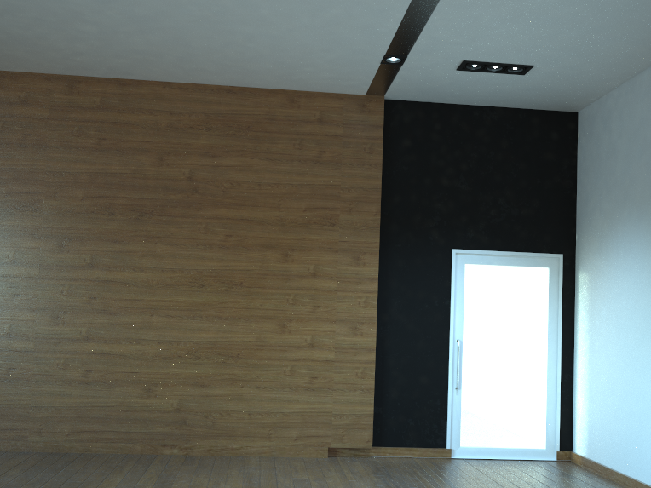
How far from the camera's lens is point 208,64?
7107mm

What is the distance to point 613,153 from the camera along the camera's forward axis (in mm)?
7284

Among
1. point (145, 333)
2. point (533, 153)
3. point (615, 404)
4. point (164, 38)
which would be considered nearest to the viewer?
point (164, 38)

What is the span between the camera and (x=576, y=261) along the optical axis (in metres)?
7.99

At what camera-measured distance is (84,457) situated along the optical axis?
7045mm

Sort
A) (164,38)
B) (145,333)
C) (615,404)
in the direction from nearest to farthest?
1. (164,38)
2. (615,404)
3. (145,333)

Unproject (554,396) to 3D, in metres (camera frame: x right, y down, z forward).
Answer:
(2.40, 1.60, 7.85)

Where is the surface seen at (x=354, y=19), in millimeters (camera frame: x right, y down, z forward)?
(228, -1741, 5892)

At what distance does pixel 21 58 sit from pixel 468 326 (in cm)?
512

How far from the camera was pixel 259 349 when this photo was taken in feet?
24.7

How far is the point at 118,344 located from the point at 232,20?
3343 mm

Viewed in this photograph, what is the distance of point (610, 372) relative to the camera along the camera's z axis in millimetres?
7075

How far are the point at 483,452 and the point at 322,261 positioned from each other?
2.58 metres

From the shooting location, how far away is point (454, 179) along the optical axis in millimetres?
7973

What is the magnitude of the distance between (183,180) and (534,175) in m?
3.69

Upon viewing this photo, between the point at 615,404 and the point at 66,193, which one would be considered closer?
the point at 615,404

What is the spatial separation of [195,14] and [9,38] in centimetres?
188

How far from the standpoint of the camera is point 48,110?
24.8ft

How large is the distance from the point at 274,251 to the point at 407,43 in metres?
2.47

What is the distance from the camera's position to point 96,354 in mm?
7389

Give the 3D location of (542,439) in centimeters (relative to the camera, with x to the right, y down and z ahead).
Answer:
(227, 204, 782)

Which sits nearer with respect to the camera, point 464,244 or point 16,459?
point 16,459

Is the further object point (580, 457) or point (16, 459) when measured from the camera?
point (580, 457)
